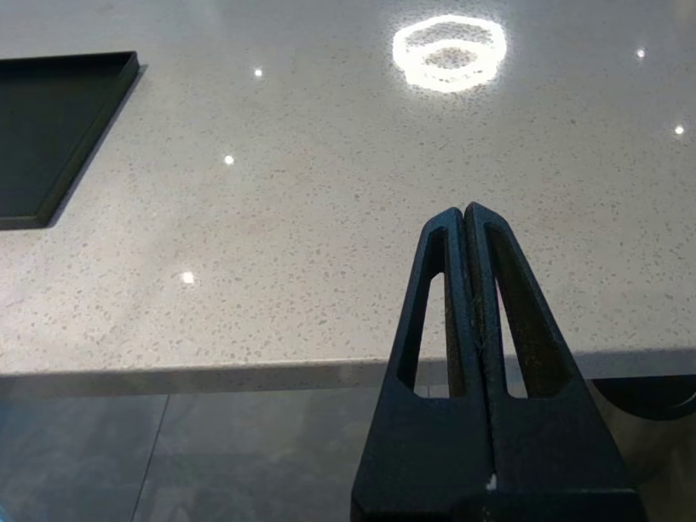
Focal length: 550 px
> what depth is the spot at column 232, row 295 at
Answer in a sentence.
The distance between the lens and the spot at column 232, row 295 is 38.8 centimeters.
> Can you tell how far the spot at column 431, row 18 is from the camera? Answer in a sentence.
The camera depth at the spot at column 431, row 18 is 59.2 centimeters.
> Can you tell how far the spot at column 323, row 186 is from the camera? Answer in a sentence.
From the lens, the spot at column 323, row 186 is about 44.6 centimeters away.
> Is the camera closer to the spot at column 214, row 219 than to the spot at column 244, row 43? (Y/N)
Y
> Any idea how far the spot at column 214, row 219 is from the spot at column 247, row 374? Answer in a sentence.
distance from the spot at column 214, row 219 to the spot at column 247, row 374 is roughly 14.0 centimeters
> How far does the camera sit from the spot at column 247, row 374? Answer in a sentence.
In this image, the depth of the spot at column 247, row 374 is roughly 35.6 centimeters.
